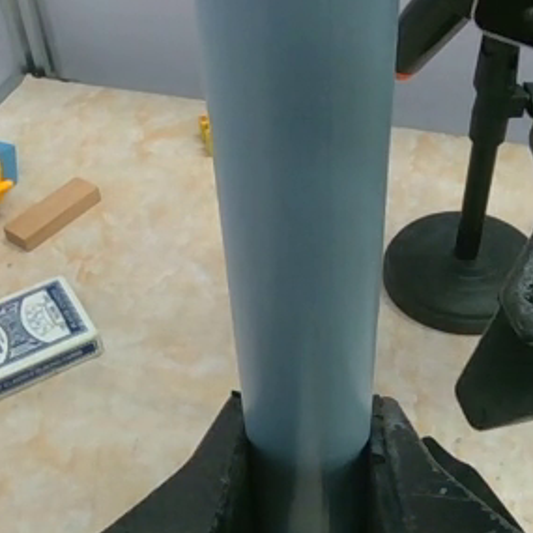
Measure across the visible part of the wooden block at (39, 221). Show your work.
Real size: about 7.8 cm
Opposite edges: (9, 242), (93, 186)
Size in the image = sqrt((93 - 9)^2 + (242 - 186)^2) = 101 px
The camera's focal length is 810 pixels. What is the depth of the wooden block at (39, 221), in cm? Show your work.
Distance from the camera = focal length * real size / size in the image = 810 * 7.8 / 101 = 62.6 cm
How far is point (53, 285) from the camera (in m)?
0.547
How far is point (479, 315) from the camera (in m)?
0.534
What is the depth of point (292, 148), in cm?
8.0
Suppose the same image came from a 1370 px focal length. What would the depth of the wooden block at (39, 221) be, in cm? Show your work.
Distance from the camera = focal length * real size / size in the image = 1370 * 7.8 / 101 = 105.8 cm
